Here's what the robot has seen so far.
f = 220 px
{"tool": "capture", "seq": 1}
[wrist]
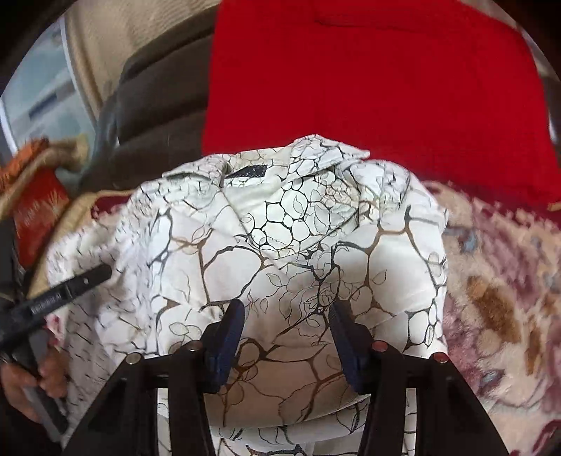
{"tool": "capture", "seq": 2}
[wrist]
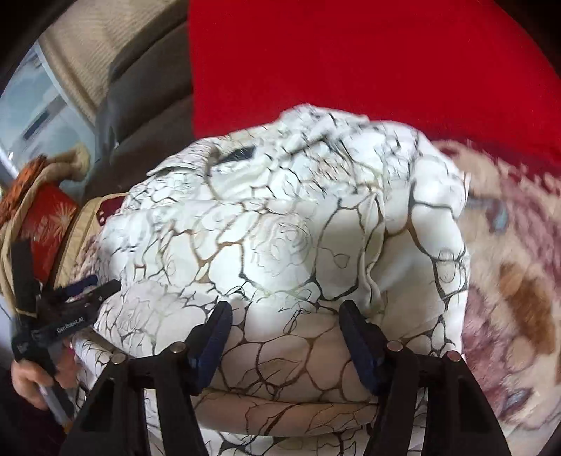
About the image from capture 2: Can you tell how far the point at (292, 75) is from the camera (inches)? Approx. 10.5 inches
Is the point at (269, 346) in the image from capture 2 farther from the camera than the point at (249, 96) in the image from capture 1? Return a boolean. False
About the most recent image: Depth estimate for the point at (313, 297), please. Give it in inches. Approx. 4.4 inches
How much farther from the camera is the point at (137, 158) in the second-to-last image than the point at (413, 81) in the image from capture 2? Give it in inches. 11.2 inches
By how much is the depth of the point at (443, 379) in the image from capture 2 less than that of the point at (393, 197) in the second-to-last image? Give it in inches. 4.5 inches
